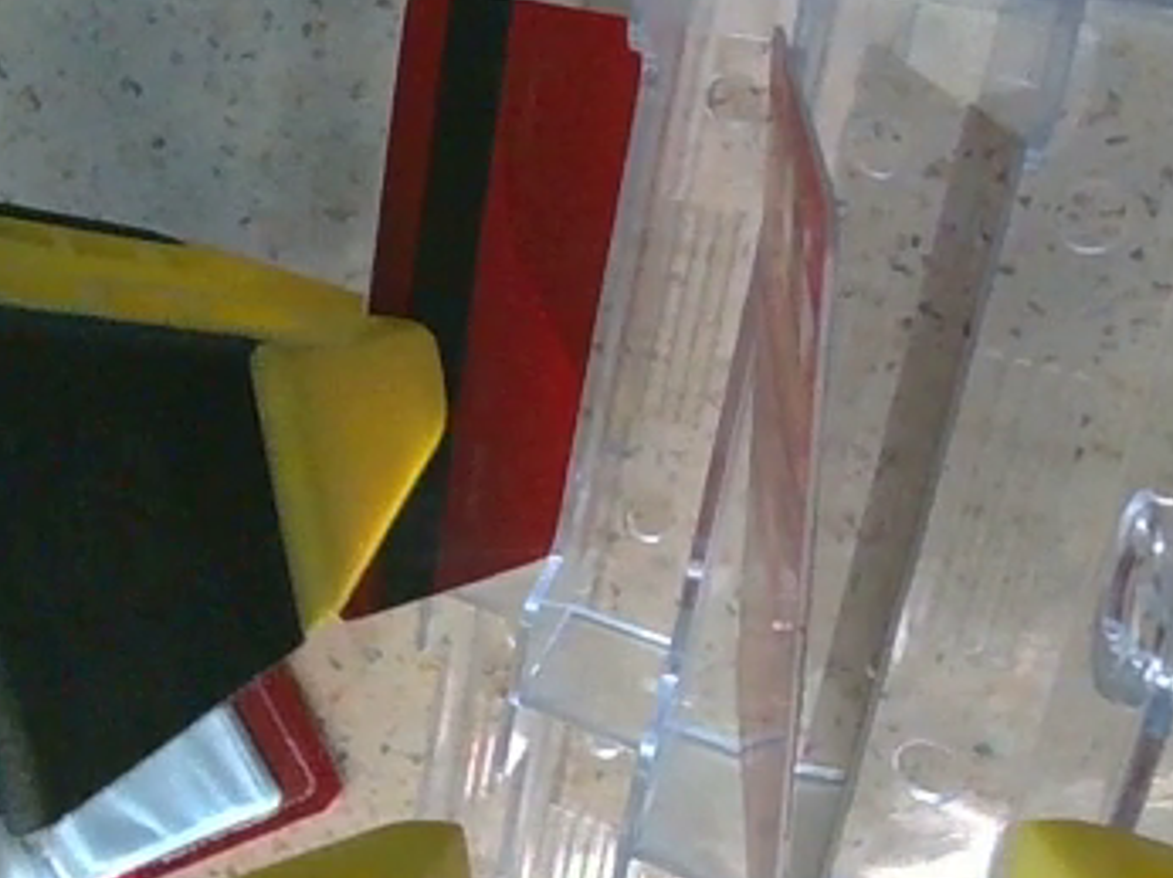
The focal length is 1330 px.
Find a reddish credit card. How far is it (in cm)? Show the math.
Location: (513, 123)
Endpoints: (454, 586), (527, 1)
Size in the image = sqrt((527 - 454)**2 + (586 - 1)**2) = 590 px
Actual size ~ 8.1 cm
Depth = focal length * actual size / size in the image = 1330 * 8.1 / 590 = 18.3 cm
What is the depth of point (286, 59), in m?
0.224
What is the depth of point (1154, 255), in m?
0.190
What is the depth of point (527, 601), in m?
0.232
